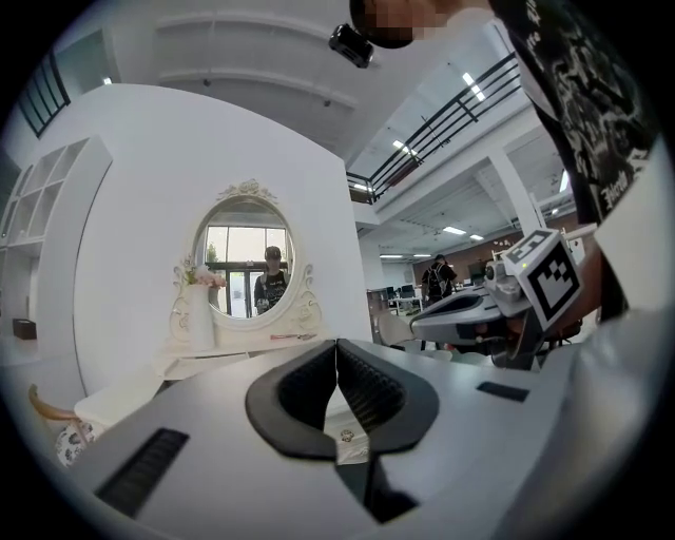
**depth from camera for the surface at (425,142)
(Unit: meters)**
2.45 m.

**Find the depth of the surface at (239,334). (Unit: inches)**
Close to 22 in.

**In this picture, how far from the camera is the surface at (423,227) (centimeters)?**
I'd estimate 402 cm.

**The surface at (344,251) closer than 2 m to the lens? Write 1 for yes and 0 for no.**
1

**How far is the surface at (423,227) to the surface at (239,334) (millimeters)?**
I'd say 4658 mm.

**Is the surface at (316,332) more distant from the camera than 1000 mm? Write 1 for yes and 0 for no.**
0

